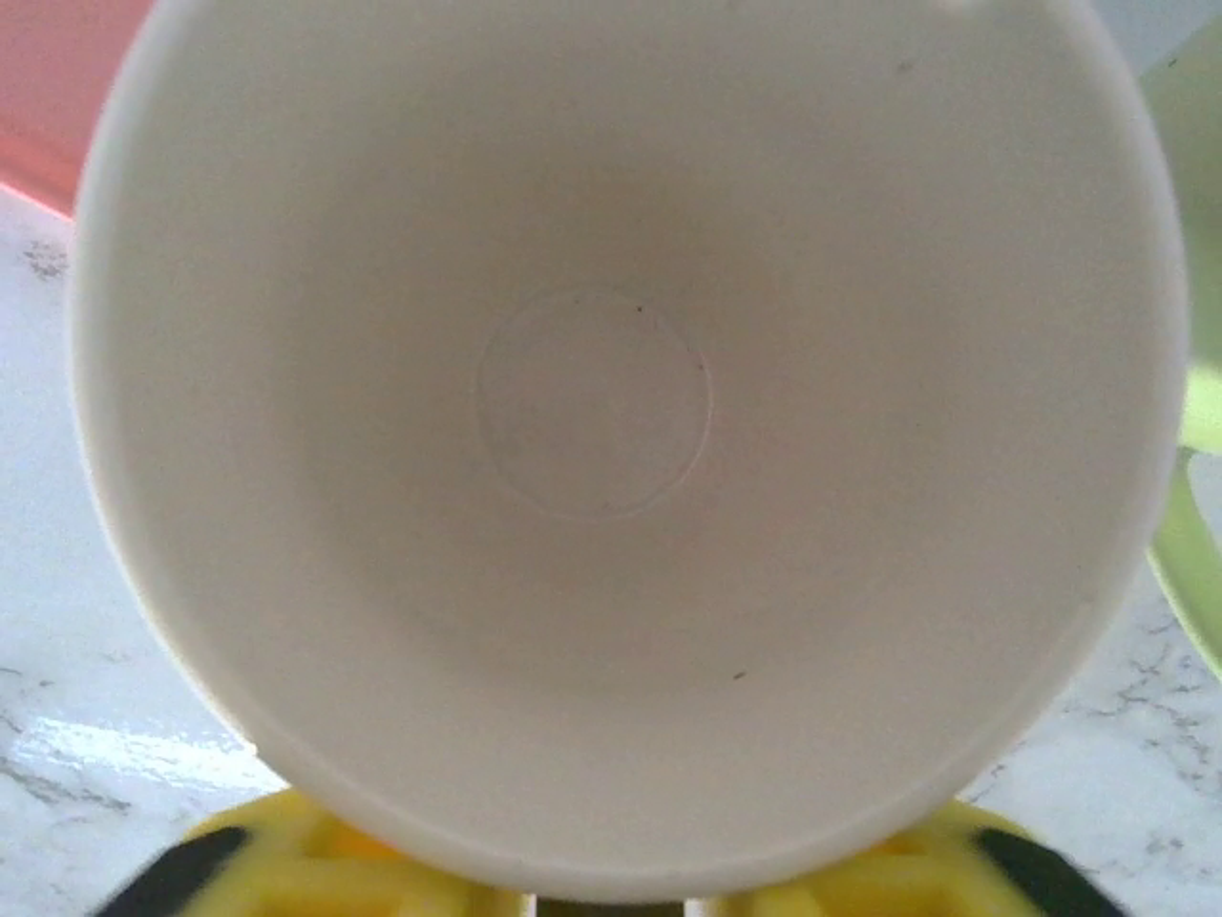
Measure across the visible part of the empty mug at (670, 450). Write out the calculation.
Actual size ≈ 7.8 cm
Endpoints: (84, 450), (1173, 450)
Size in the image = 1173 - 84 = 1089 px
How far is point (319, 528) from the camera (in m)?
0.07
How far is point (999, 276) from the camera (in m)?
0.07
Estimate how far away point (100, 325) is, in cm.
5.1
